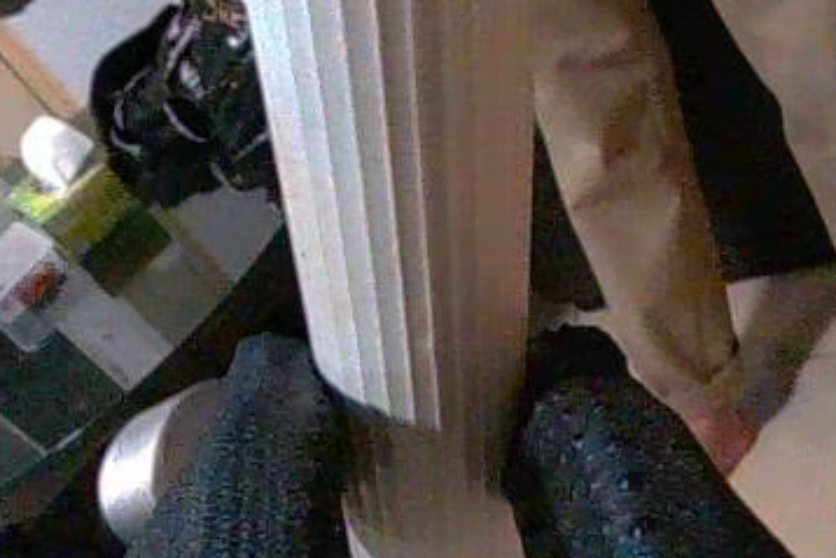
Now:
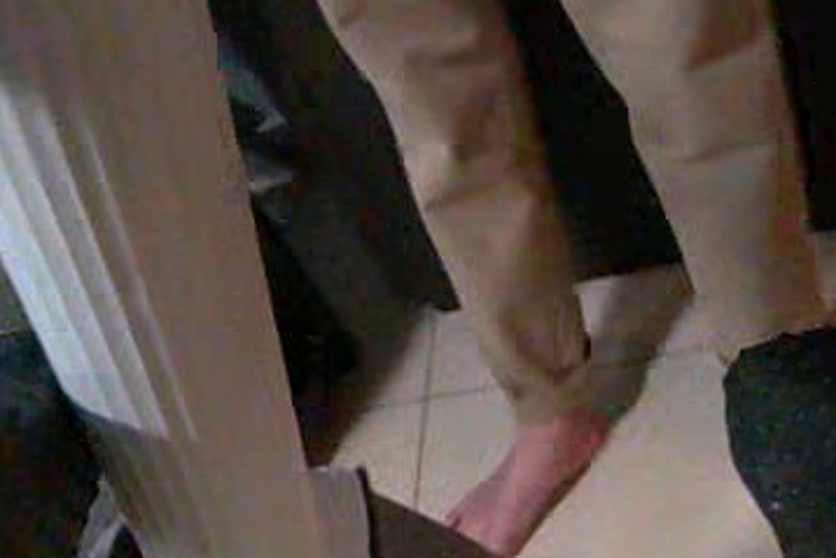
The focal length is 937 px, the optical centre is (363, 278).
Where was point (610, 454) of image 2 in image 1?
[761, 452]
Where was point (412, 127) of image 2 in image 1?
[561, 129]
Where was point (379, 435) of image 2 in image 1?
hidden
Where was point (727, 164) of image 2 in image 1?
out of view
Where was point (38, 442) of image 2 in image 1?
on the gripper
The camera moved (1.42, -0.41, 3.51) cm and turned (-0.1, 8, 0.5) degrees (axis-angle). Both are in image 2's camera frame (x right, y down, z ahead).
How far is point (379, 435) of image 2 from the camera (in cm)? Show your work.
In image 1: hidden, so can't triangulate
Depth ≈ 99.5 cm
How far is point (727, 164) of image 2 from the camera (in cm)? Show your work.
In image 1: out of view, so can't triangulate
Depth ≈ 66.8 cm
